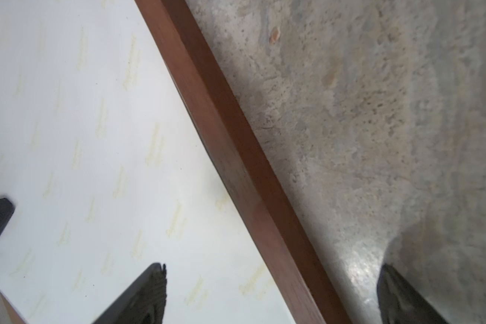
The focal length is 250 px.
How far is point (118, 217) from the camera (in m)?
0.177
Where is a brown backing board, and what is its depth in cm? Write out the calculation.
Pixel: (230, 141)
Edges: (197, 130), (240, 108)
Size in the image = √((240 - 197)² + (130 - 108)²) = 48 px
Actual size ≈ 2.1 cm
Distance = focal length · actual size / size in the image = 250 · 2.1 / 48 = 10.9 cm
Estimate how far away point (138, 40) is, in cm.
13.9
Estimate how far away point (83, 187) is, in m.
0.195
